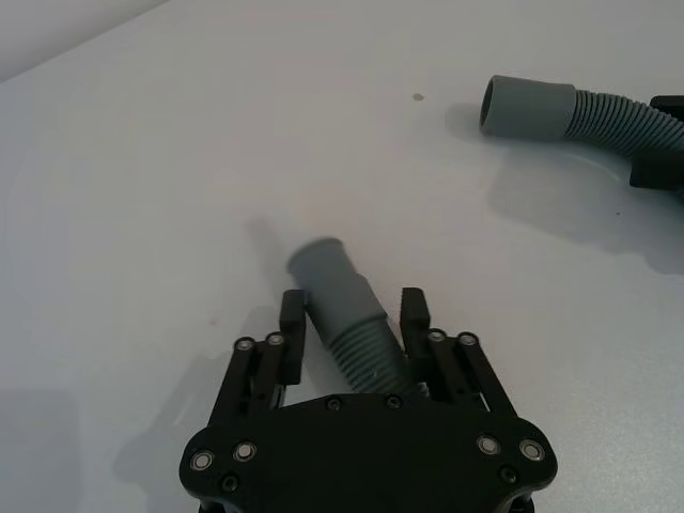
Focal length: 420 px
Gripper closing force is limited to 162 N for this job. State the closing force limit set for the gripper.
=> 162 N
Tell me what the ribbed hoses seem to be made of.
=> Grey plastic or rubber
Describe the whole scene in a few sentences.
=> A black gripper reaches in from the bottom of the view, with a grey ribbed hose end between its two fingers. Another grey hose end enters from the right, with black parts around it. Both are above or on a plain, whitish surface marked by soft shadows and a few small spots.
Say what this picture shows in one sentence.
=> A black two-fingered gripper is positioned over the end of a grey corrugated hose on a pale surface, with another similar hose end at the upper right.
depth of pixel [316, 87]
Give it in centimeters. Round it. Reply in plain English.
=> Looking through the camera, pixel [316, 87] is about 23 centimetres away.
